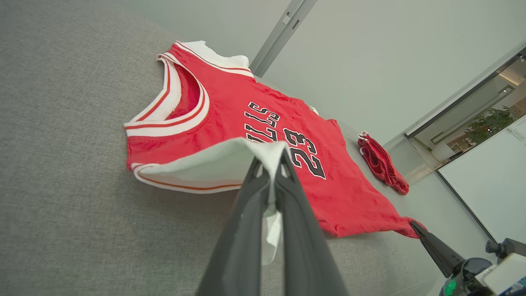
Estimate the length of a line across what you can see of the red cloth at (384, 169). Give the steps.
True size ≈ 19.4 cm
Edges: (361, 134), (400, 193)
Apparent size = √((400 − 361)² + (193 − 134)²) = 71 px
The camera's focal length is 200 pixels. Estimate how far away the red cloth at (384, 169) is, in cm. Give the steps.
Depth = focal length × true size / apparent size = 200 × 19.4 / 71 = 54.6 cm
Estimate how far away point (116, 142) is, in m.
0.18
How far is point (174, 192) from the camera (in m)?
0.19
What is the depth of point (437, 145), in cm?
359.4
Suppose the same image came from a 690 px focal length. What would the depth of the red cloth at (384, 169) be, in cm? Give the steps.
Depth = focal length × true size / apparent size = 690 × 19.4 / 71 = 188.5 cm
